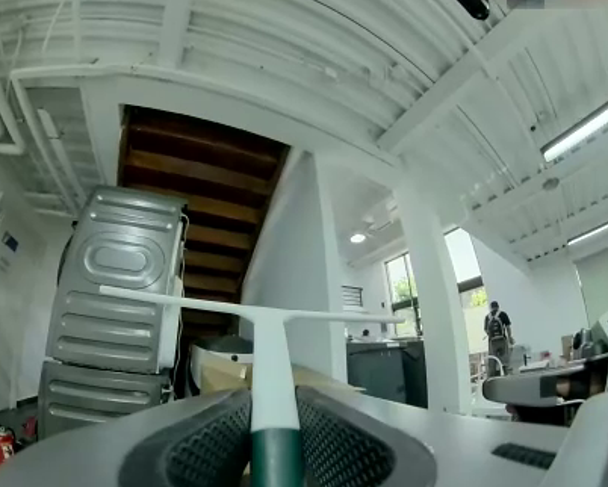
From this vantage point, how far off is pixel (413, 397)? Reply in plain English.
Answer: The distance from the camera to pixel (413, 397) is 1.42 metres.
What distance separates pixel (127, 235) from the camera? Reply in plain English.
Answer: Pixel (127, 235) sits 0.84 metres from the camera.
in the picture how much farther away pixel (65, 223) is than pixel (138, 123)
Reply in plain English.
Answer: Along the optical axis, pixel (65, 223) is offset behind pixel (138, 123) by 0.65 metres.
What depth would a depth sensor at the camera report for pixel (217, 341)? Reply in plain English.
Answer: In camera coordinates, pixel (217, 341) has a depth of 1.46 metres.
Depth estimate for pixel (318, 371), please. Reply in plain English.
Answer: The camera depth at pixel (318, 371) is 1.12 metres.
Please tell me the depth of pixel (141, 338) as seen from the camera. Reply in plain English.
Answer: The depth of pixel (141, 338) is 0.72 metres.
